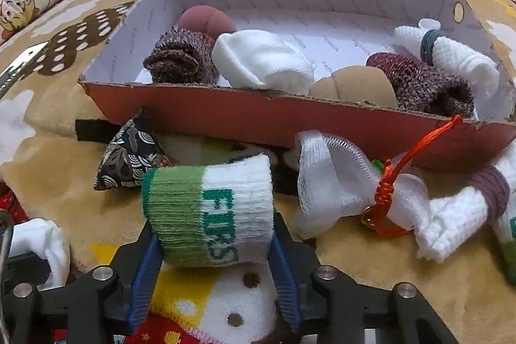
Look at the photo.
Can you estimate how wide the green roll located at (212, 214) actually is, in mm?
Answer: Just about 48 millimeters.
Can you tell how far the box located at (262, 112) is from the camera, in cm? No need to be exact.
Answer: It's about 13 centimeters away.
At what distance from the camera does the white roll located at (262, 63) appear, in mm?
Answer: Estimated at 117 millimeters.
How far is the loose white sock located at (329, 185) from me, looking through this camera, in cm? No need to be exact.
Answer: It's about 11 centimeters away.
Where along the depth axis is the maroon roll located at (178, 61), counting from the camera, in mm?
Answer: 142 millimeters from the camera.
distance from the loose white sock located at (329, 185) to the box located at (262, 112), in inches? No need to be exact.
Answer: approx 2 inches
